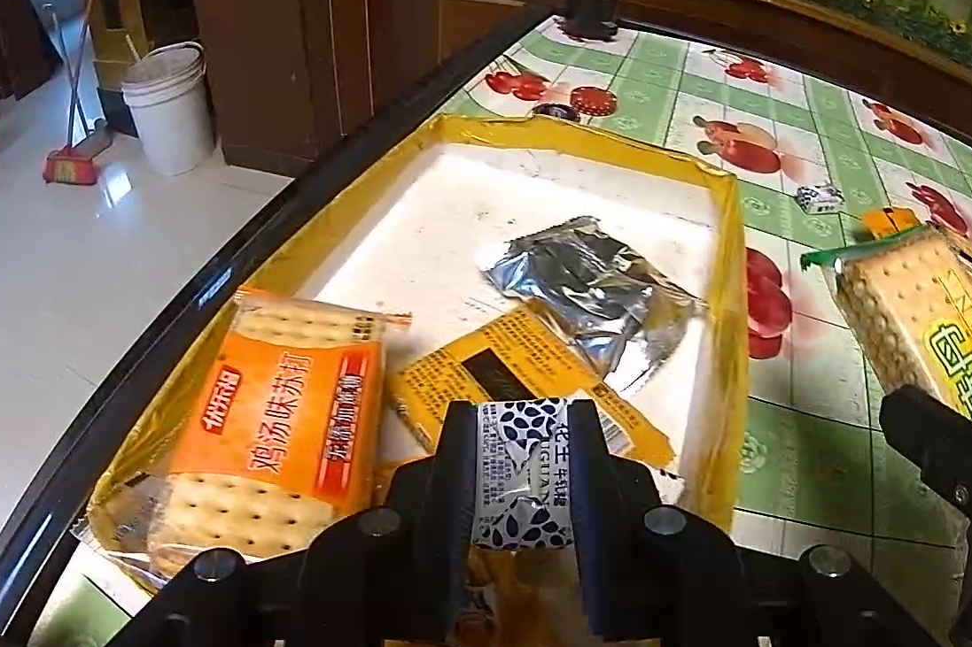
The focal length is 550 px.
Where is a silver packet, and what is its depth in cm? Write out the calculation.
Position in the image: (591, 288)
Edges: (524, 235), (669, 354)
Size in pixels = √((669 − 524)² + (354 − 235)²) = 188 px
True size ≈ 8.9 cm
Depth = focal length × true size ÷ size in pixels = 550 × 8.9 ÷ 188 = 26.0 cm
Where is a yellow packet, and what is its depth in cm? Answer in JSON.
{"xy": [493, 376], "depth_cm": 20.5}
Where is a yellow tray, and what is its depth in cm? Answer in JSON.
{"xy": [727, 261], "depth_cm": 24.2}
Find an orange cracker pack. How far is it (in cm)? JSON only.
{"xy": [289, 403], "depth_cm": 14.7}
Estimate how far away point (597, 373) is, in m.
0.224
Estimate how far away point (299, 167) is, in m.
1.553
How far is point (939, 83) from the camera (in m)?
0.982
